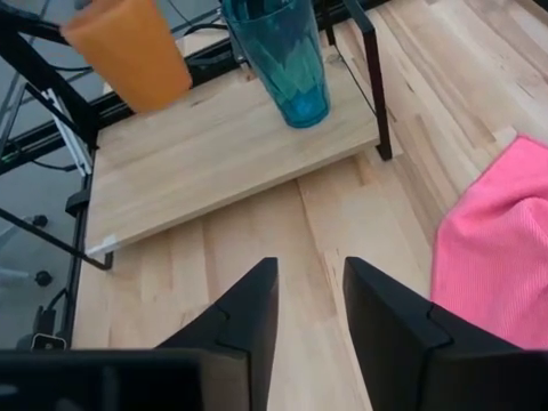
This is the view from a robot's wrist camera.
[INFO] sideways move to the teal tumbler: Left: 0.018 meters
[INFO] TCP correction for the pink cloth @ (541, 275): Right: 0.206 meters, then down: 0.103 meters
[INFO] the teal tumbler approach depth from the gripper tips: 0.290 meters
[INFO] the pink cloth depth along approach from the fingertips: 0.170 meters
